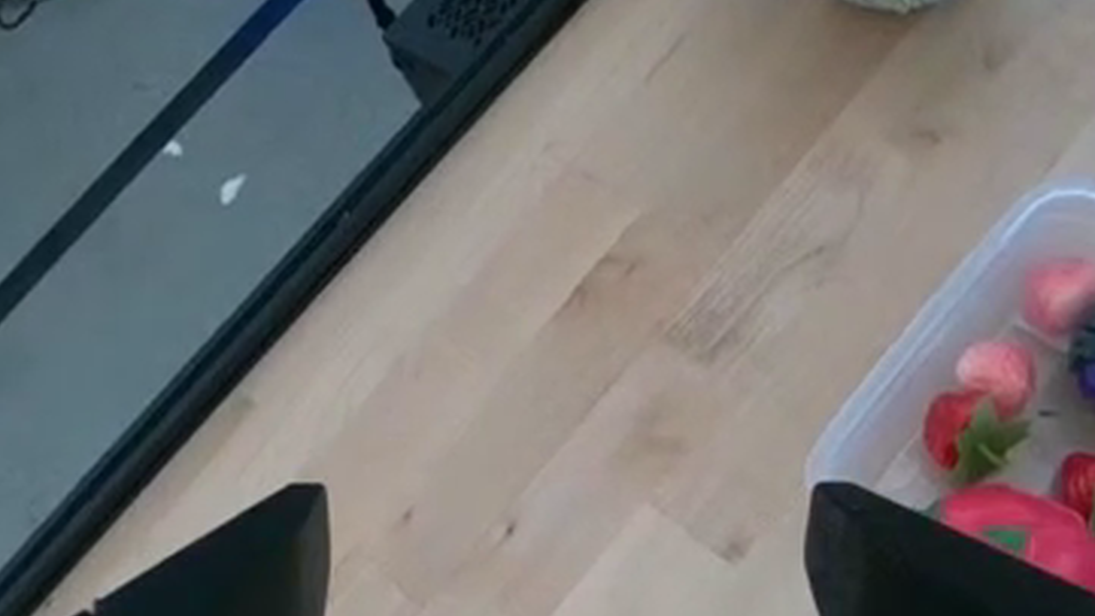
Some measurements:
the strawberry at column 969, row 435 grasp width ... 0.034 m
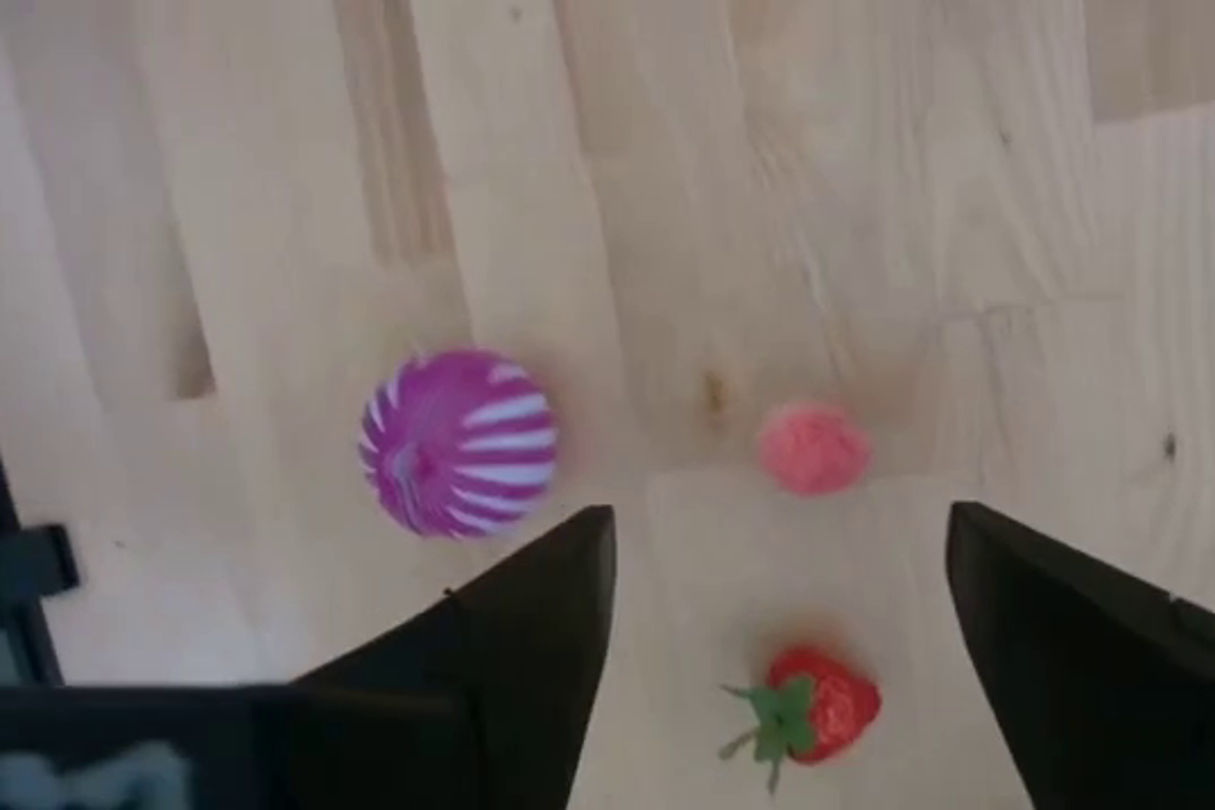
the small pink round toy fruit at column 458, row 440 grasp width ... 0.052 m
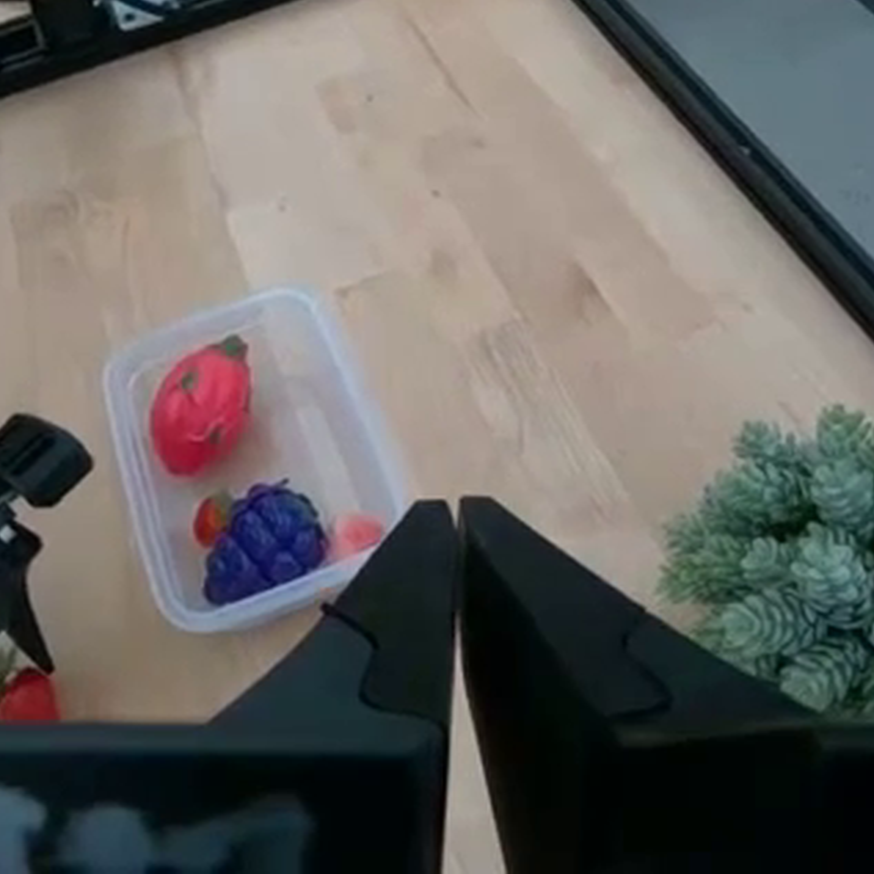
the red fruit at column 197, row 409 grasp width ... 0.050 m
